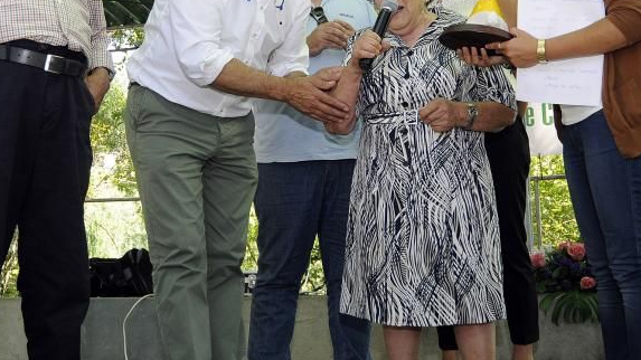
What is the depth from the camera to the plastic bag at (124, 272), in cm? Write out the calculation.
Edge pixels: (89, 271), (152, 271)
Actual size across the view ≈ 33.4 cm
Apparent size = 152 - 89 = 63 px
Focal length ≈ 960 px
Distance from the camera = focal length × actual size / apparent size = 960 × 33.4 / 63 = 509.0 cm
